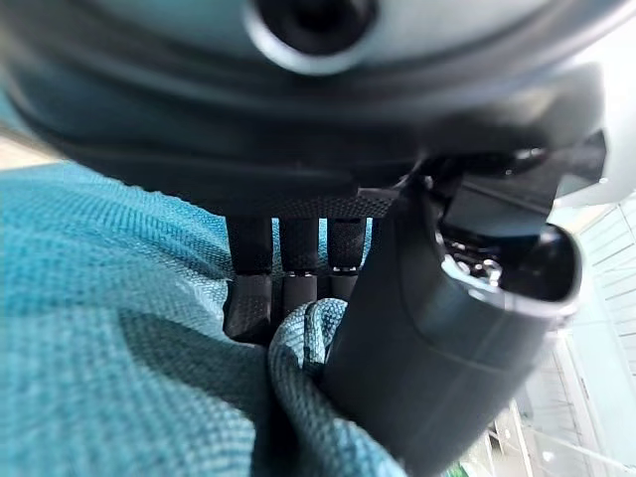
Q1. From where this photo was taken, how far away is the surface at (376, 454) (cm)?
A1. Approximately 6.6 cm

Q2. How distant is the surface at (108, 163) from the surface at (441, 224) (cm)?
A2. Approximately 7.2 cm

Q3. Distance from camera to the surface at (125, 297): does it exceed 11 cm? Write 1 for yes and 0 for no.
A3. 0

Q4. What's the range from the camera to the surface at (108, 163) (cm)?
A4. Approximately 6.4 cm

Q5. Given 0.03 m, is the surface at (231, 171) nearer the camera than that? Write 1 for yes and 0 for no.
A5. 0

